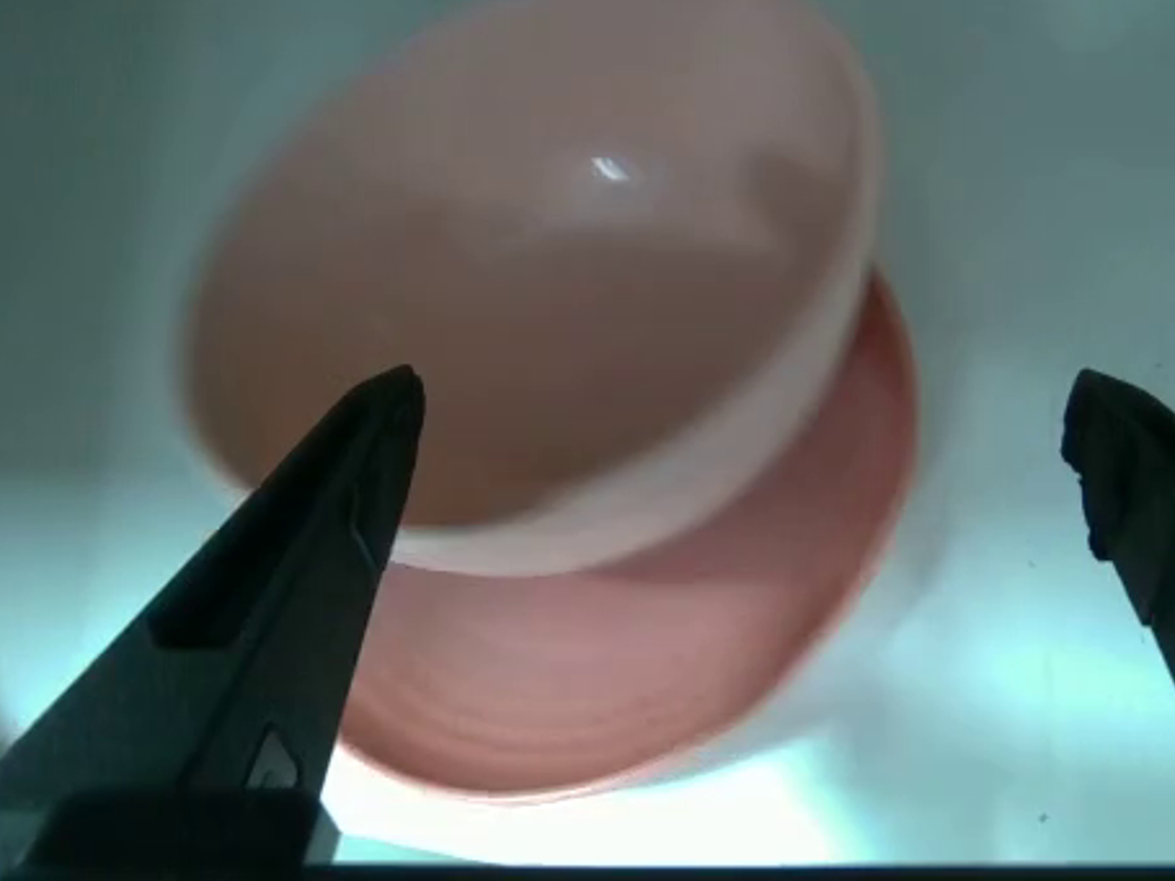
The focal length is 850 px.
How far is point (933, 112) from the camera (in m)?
0.21
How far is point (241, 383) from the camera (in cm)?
17.3
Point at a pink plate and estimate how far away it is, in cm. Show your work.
Position in the image: (566, 711)
Opposite edges: (370, 760), (915, 438)
Size in pixels = √((915 - 370)² + (760 - 438)²) = 633 px
True size ≈ 12.8 cm
Depth = focal length · true size / size in pixels = 850 · 12.8 / 633 = 17.2 cm
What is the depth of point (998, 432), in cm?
17.3
